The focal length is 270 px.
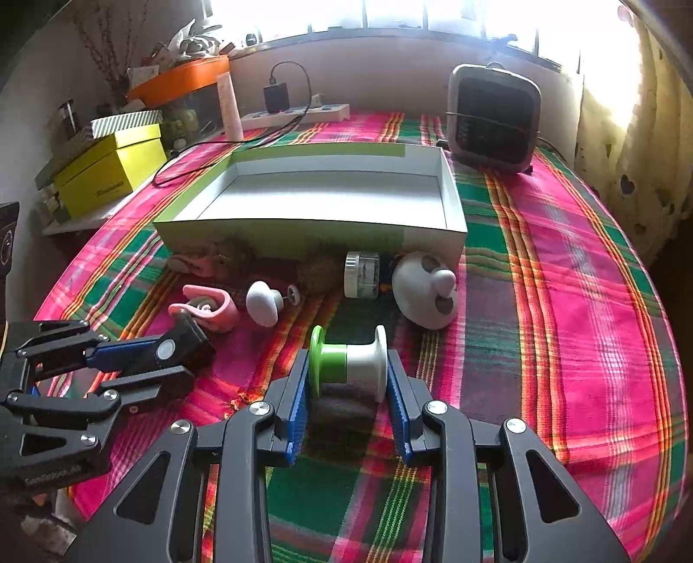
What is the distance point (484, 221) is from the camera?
20.0 cm

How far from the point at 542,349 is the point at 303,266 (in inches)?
6.01

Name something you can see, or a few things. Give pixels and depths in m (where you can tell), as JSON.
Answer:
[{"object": "black fan heater", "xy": [494, 117], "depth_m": 0.223}, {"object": "yellow box", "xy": [108, 173]}, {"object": "small clear jar", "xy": [362, 275]}, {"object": "orange container", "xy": [182, 80]}]

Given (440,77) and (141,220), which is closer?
(141,220)

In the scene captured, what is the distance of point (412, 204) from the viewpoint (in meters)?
0.217

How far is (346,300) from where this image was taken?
0.158m

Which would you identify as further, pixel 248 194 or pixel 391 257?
pixel 248 194

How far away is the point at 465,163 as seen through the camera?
28.0cm

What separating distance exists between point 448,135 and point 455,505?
14.07 inches

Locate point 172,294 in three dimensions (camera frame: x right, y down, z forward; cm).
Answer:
(-13.1, 0.3, 17.3)

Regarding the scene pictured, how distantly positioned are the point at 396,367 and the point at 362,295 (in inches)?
2.13

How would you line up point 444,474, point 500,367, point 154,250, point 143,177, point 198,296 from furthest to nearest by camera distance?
point 143,177, point 154,250, point 198,296, point 500,367, point 444,474

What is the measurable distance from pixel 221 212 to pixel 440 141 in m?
0.306

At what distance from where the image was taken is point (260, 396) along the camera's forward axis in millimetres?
122

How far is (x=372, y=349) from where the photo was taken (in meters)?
0.101

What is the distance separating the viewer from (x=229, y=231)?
0.569ft

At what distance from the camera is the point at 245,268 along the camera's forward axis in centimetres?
16.6

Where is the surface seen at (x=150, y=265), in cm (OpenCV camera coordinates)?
(-18.3, -2.4, 20.1)
